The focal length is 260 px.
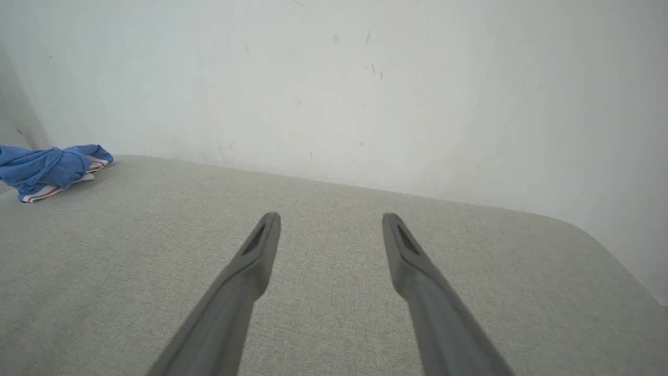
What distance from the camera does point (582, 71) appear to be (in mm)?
444

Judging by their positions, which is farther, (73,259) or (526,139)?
(526,139)

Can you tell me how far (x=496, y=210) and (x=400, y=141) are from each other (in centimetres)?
24.1

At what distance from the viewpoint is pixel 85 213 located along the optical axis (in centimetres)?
37.1

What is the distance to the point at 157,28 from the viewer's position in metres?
0.584

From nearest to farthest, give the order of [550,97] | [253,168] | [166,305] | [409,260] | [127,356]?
[409,260] → [127,356] → [166,305] → [550,97] → [253,168]

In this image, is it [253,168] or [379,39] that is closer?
[379,39]

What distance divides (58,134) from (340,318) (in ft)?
3.814

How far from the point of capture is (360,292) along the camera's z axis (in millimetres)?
274

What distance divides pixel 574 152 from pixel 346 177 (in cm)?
49.1

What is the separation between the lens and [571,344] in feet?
0.782

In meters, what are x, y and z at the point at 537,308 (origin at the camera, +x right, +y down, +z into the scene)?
(0.223, 0.132, 0.271)

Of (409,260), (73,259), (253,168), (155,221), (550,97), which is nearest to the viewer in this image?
(409,260)

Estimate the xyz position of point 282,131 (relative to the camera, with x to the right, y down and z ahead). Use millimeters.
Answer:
(-125, -139, 644)

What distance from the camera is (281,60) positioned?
558 mm

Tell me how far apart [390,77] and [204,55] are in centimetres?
43.0

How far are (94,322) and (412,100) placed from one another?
587 millimetres

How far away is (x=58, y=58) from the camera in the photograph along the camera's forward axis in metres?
0.684

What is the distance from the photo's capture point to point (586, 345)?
0.238 meters

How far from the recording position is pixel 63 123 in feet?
2.657

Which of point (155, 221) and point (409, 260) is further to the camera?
point (155, 221)

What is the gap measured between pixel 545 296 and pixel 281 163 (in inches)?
23.12

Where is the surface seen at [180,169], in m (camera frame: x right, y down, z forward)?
(-0.315, -0.036, 0.528)
